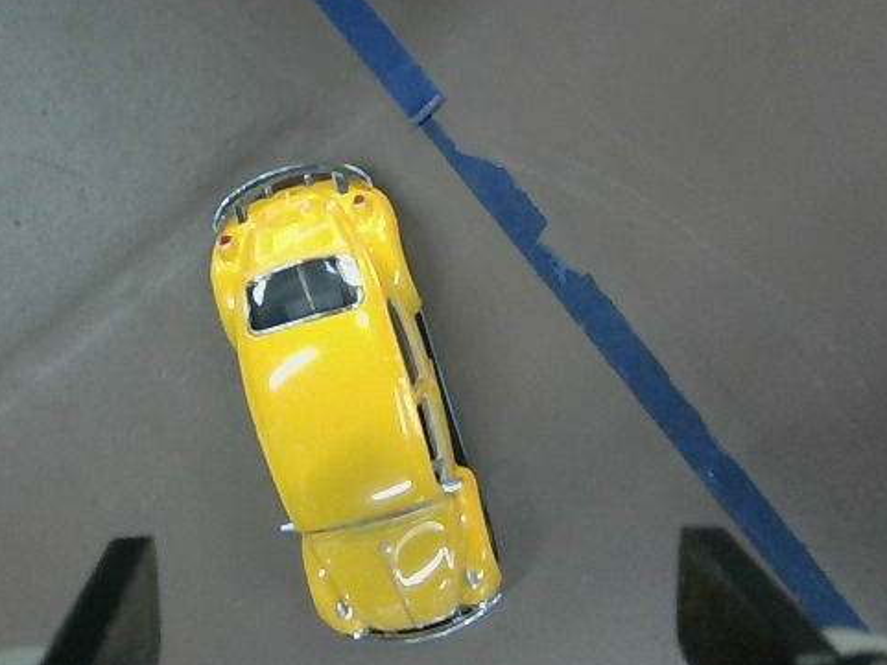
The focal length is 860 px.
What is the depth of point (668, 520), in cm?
22.7
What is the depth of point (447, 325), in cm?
22.6
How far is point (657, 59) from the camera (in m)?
0.211
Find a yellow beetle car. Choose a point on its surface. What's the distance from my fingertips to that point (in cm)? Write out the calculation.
Where the fingertips would meet: pixel (411, 553), depth ~ 16.0 cm
Yellow beetle car: pixel (314, 286), depth ~ 19.3 cm
Forward = object depth - fingertip depth = 19.3 - 16.0 = 3.3 cm
Right of the fingertips ~ -2.0 cm
Down from the fingertips ~ -4.8 cm
Distance = sqrt(forward**2 + right**2 + down**2) = sqrt(3.3**2 + (-2.0)**2 + (-4.8)**2) = 6.2 cm
